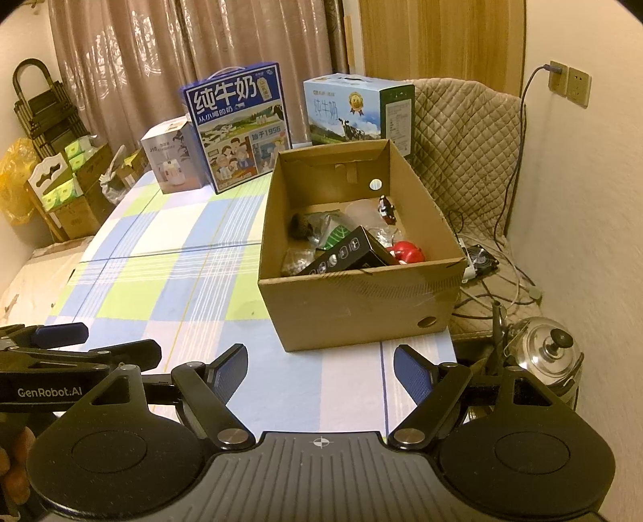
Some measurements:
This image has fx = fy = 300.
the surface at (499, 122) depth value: 68.8 centimetres
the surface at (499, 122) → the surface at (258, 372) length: 90.1 centimetres
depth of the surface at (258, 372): 36.2 centimetres
